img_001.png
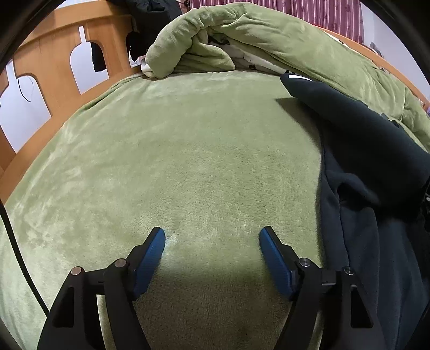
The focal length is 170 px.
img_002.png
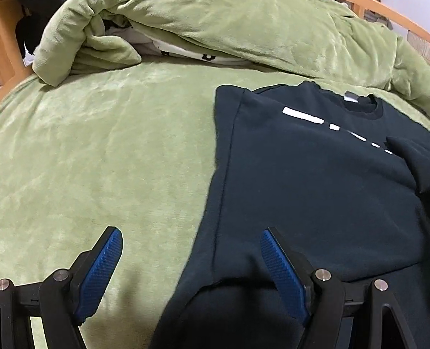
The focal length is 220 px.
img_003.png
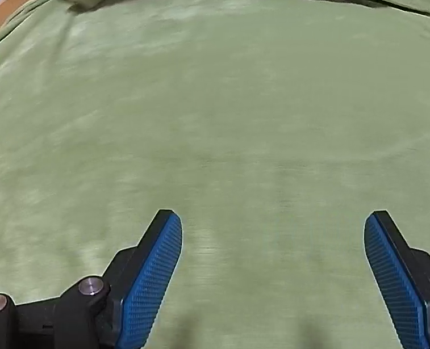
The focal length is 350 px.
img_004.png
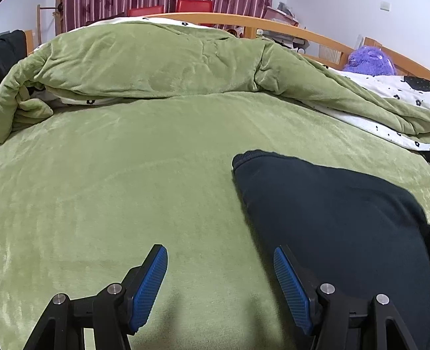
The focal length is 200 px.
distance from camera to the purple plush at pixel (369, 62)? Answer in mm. 795 mm
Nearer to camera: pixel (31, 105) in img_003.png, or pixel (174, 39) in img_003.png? pixel (31, 105) in img_003.png
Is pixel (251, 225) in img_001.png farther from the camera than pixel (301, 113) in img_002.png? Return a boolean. false
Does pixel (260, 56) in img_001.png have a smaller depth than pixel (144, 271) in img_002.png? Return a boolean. false
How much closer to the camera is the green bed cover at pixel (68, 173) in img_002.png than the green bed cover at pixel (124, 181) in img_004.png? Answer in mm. 50 mm
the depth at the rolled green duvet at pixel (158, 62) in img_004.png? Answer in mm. 504 mm
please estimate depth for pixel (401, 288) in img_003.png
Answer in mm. 76 mm
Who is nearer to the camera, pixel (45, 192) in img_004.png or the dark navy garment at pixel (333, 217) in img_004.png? the dark navy garment at pixel (333, 217) in img_004.png
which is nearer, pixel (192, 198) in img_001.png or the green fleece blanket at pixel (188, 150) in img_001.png pixel (192, 198) in img_001.png
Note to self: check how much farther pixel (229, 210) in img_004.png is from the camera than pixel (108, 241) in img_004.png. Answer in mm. 44 mm
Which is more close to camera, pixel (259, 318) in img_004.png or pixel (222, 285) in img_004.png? pixel (259, 318) in img_004.png
